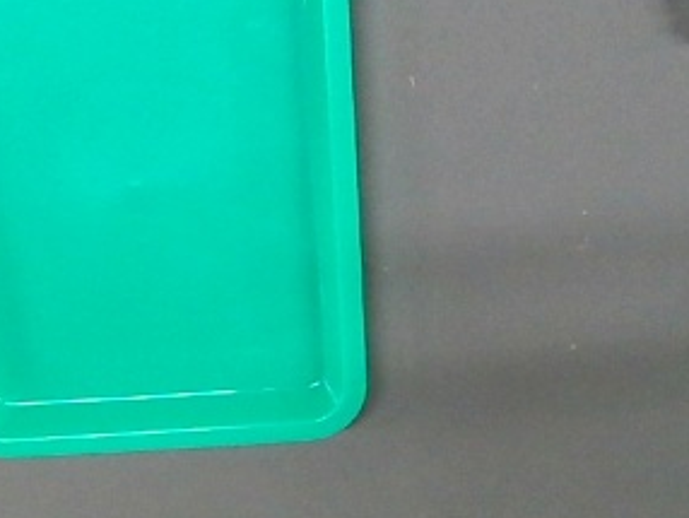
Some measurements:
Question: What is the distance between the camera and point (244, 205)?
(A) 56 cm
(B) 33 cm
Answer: A

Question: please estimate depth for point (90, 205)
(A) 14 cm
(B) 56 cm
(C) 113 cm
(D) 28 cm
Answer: B

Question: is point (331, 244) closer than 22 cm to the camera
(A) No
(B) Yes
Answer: A

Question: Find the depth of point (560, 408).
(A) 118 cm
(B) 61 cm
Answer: B

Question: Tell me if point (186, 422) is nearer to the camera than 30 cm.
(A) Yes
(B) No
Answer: B

